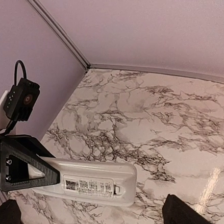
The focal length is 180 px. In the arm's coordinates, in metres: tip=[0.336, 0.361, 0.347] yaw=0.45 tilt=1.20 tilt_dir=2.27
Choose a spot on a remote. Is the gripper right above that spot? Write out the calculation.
Remote: at (97, 182)
Going straight down, the gripper lands at: (169, 223)
Offset right in the picture ≈ -0.030 m
Offset up in the picture ≈ 0.039 m
Picture right, in the arm's axes = (cos(yaw), sin(yaw)) = (cos(0.45), sin(0.45)) = (0.900, 0.435)
Picture up, in the arm's axes = (-sin(yaw), cos(yaw)) = (-0.435, 0.900)
Move = offset right × picture right + offset up × picture up = -0.030 × (0.900, 0.435) + 0.039 × (-0.435, 0.900) = (-0.044, 0.022) m
New position = tip + move = (0.336, 0.361) + (-0.044, 0.022) = (0.292, 0.383) m
Distance to move = √((-0.044)² + 0.022²) = 0.049 m
Lined up (within 0.02 m)? 0.049 ≥ 0.02, so no
